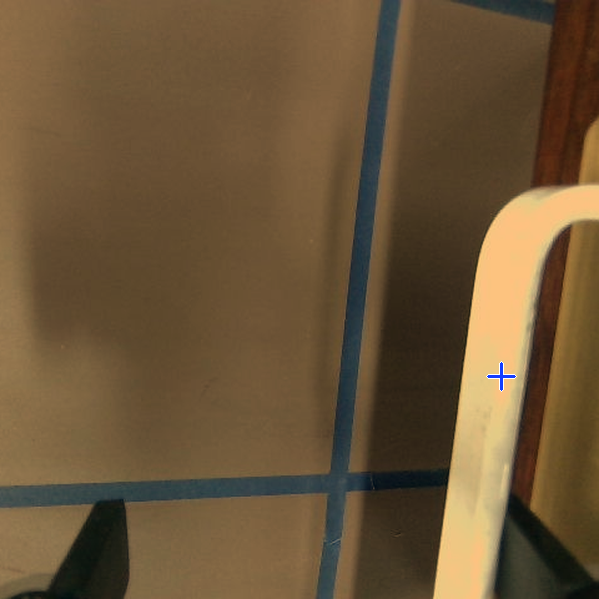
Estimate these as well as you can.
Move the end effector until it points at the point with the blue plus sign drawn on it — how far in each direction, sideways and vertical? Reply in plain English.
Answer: Depth aside, aligning with the point with the blue plus sign drawn on it needs a move of 0.044 m to the right and 0.043 m up.
